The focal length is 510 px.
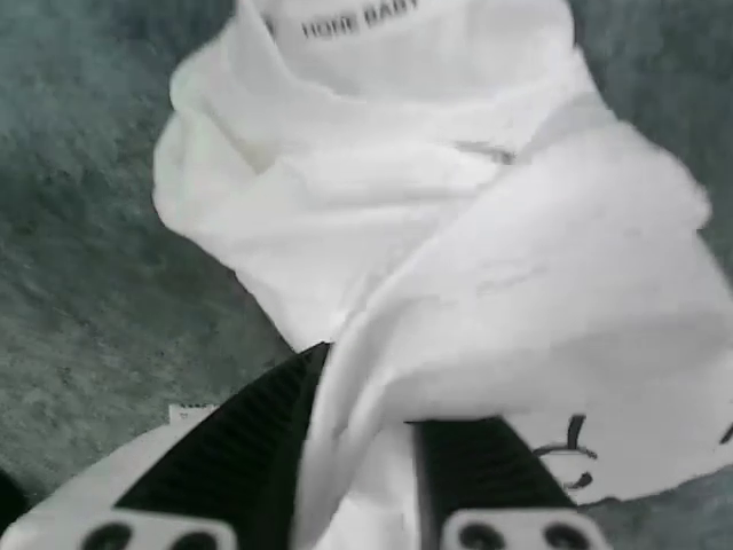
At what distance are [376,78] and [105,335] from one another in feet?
0.437

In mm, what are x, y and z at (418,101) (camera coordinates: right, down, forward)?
(11, -45, 133)

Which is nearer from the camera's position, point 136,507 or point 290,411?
point 136,507

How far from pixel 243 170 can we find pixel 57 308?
9.5cm

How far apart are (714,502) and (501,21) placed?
0.216 metres

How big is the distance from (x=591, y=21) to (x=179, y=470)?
0.140 m

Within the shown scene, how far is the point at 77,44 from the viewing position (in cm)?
14.0

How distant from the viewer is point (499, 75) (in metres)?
0.132

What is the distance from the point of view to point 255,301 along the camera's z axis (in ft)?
0.587

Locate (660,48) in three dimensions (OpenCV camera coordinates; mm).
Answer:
(75, -60, 137)

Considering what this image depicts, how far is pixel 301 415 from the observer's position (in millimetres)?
106

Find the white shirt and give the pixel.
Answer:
[458, 229]

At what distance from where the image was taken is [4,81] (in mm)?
146

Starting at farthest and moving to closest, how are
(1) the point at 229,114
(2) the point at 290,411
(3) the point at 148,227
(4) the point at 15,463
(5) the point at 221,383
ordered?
(4) the point at 15,463 → (5) the point at 221,383 → (3) the point at 148,227 → (1) the point at 229,114 → (2) the point at 290,411

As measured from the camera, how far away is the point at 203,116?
0.137 m

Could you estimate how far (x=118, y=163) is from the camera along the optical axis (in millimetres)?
157

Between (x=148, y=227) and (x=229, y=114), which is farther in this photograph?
(x=148, y=227)

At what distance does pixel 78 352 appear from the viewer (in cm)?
19.1
